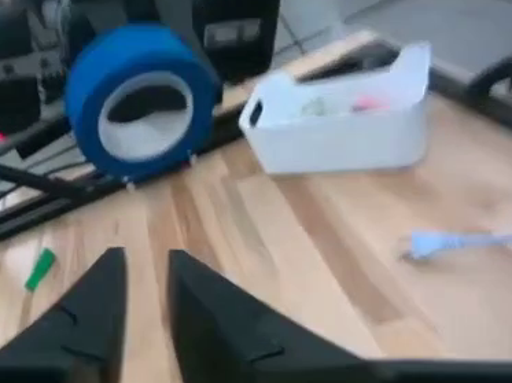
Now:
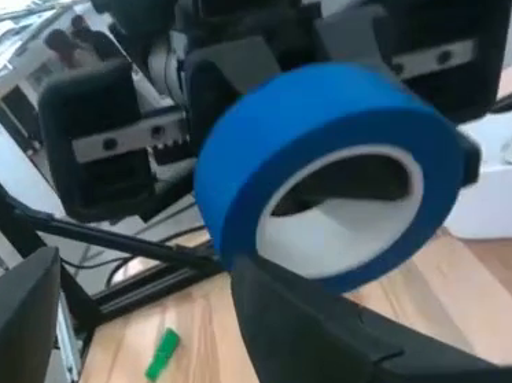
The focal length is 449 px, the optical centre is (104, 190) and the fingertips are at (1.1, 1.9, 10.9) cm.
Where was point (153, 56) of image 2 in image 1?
[46, 6]
